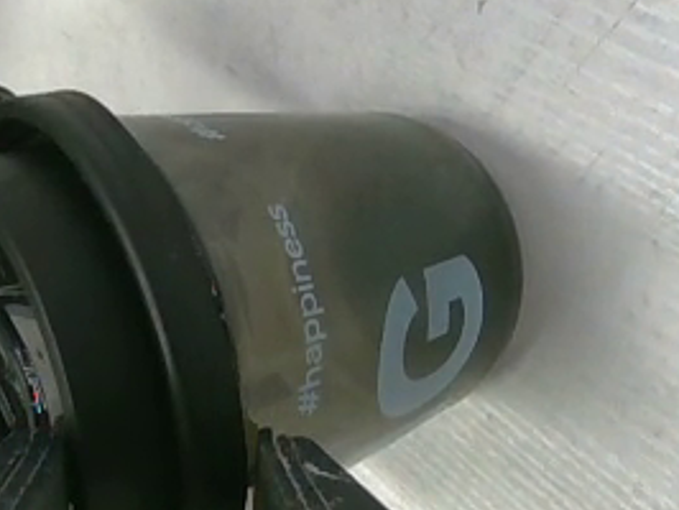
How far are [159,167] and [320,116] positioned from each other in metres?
0.058

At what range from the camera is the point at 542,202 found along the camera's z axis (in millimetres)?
210

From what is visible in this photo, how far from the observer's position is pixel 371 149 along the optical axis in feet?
0.623

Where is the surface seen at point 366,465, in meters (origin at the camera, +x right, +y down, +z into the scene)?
(0.006, 0.054, 0.259)

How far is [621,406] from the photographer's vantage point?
0.675ft

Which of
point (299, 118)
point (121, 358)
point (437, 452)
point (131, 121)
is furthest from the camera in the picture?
point (437, 452)

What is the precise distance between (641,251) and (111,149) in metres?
0.104

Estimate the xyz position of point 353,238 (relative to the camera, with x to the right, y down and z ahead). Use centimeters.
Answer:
(0.2, -0.3, 17.1)

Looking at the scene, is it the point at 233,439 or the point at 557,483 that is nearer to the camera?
the point at 233,439

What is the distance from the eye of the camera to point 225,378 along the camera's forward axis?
5.47 inches

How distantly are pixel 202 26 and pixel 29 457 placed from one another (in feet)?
0.561

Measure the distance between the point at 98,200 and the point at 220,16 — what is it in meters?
0.139

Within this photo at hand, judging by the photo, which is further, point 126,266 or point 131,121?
point 131,121

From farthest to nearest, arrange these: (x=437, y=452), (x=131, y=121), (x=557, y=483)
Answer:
(x=437, y=452) → (x=557, y=483) → (x=131, y=121)

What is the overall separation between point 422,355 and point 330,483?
0.069m

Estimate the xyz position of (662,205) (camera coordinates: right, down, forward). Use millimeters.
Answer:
(57, -9, 193)

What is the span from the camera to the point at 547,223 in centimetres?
21.0

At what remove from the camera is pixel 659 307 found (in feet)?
0.645

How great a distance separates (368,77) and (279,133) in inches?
2.49

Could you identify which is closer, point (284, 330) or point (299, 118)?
point (284, 330)

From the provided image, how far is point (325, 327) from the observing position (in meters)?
0.162

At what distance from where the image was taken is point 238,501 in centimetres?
14.4

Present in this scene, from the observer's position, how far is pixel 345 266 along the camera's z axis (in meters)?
0.167
